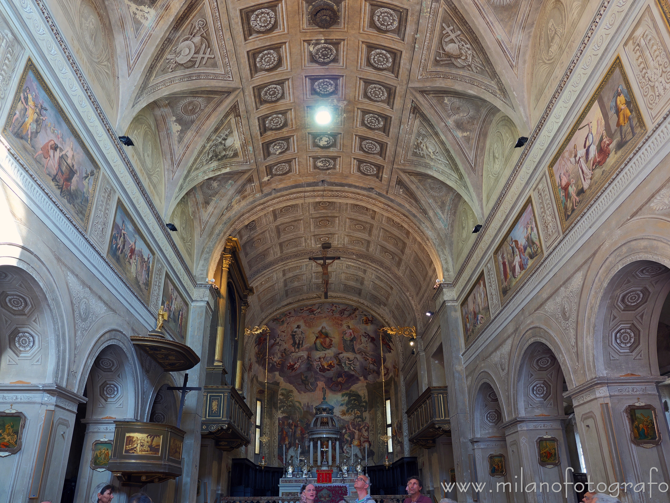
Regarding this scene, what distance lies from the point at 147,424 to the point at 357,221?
14.7m

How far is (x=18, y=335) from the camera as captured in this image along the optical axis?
851 centimetres

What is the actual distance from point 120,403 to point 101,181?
502cm

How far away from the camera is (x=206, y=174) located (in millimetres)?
17061

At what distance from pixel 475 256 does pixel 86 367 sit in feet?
37.7

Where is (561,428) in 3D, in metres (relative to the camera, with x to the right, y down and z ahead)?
(5.27, 4.12, 11.96)

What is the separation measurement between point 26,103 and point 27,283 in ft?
9.33

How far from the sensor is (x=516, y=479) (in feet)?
40.2

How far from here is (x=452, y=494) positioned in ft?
58.4

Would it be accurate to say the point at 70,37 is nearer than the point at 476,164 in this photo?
Yes

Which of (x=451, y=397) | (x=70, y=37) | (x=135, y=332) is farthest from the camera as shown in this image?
(x=451, y=397)

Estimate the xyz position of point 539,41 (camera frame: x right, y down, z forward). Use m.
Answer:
(4.57, -4.69, 11.46)

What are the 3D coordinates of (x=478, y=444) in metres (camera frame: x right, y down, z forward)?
(4.37, 5.88, 15.64)

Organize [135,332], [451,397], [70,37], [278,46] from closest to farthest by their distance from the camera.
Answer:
1. [70,37]
2. [135,332]
3. [278,46]
4. [451,397]

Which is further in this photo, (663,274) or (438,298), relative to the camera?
(438,298)

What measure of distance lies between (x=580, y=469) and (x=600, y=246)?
13046 mm

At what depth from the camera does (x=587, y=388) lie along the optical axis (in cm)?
868

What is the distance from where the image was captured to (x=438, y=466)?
850 inches

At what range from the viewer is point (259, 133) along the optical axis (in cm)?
1768

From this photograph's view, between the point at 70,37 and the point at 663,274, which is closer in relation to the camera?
the point at 663,274

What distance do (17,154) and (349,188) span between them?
48.0 feet

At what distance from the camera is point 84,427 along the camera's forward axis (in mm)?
15182

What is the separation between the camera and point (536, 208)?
11.5 metres
